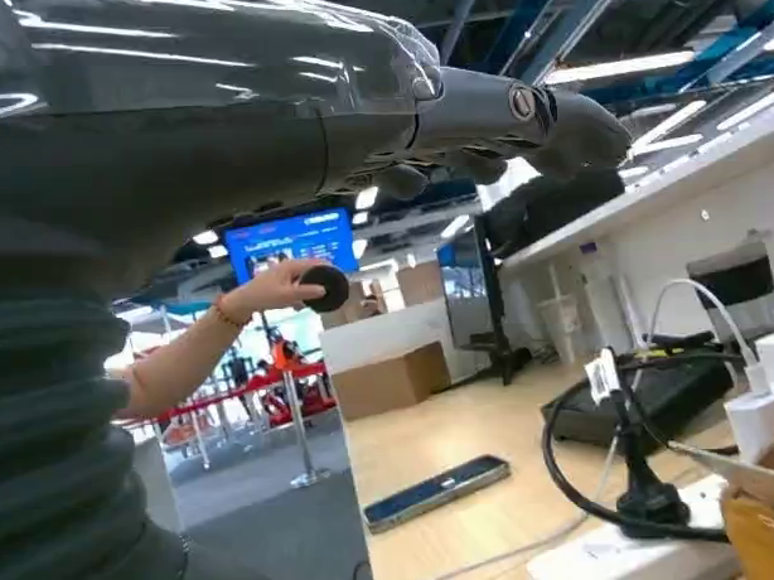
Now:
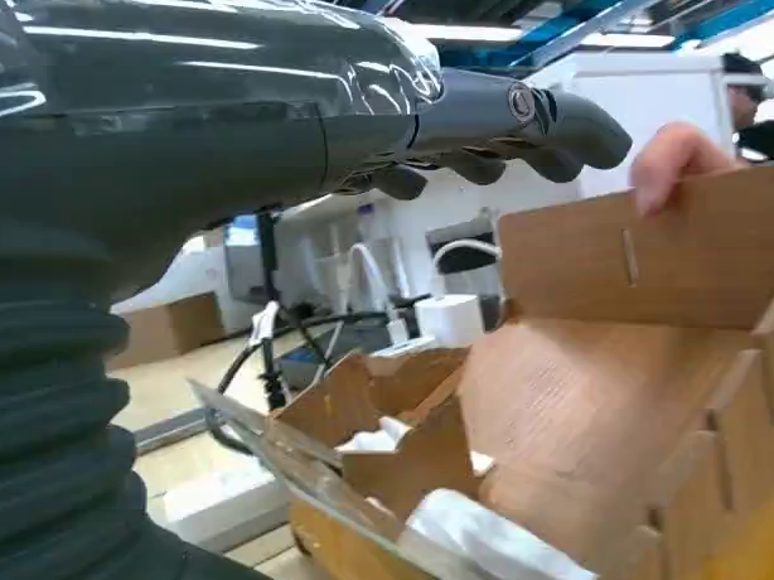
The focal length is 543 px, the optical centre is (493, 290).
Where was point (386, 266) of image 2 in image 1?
[613, 305]
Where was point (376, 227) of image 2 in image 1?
[600, 266]
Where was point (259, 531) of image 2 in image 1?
out of view
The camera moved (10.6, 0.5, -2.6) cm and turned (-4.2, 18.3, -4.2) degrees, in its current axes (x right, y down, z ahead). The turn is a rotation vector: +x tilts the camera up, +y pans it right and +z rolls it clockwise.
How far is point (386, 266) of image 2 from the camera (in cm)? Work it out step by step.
Match in image 1: (613, 305)
Lens distortion: small
With the camera's turn undone = (613, 305) rotated by (4.2, -18.3, 4.2) degrees = (438, 267)
Parallax in x = 438 − 386 = 52 px
Pixels from centre = 438 − 493 = -55 px
Depth = (focal length × move right − pixels from centre × move ahead) / parallax = (543 × 10.6 − (-55) × (-2.6)) / 52 = (5755.8 − 143) / 52 = 5612.8 / 52 = 107.9 cm
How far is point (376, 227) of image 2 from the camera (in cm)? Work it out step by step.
Match in image 1: (600, 266)
Lens distortion: small
With the camera's turn undone = (600, 266) rotated by (4.2, -18.3, 4.2) degrees = (428, 228)
Parallax in x = 428 − 376 = 52 px
Pixels from centre = 428 − 493 = -65 px
Depth = (focal length × move right − pixels from centre × move ahead) / parallax = (543 × 10.6 − (-65) × (-2.6)) / 52 = (5755.8 − 169) / 52 = 5586.8 / 52 = 107.4 cm
